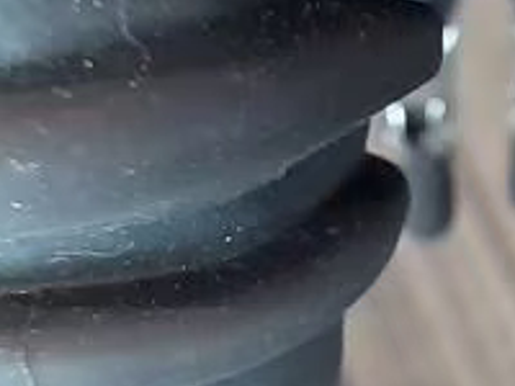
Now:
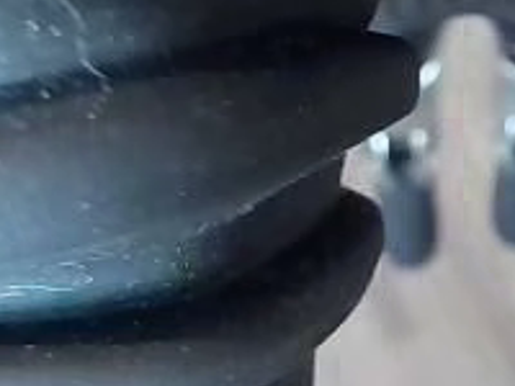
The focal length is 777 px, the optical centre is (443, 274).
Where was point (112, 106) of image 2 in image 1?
on the gripper
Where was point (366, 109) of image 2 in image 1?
on the gripper
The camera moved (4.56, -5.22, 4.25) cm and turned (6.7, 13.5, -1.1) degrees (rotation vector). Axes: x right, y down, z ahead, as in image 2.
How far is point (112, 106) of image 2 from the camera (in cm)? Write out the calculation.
Match in image 1: it moves with the camera, so can't triangulate
Estimated depth ≈ 4.9 cm
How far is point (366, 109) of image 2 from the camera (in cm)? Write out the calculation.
Match in image 1: it moves with the camera, so can't triangulate
Estimated depth ≈ 6.3 cm
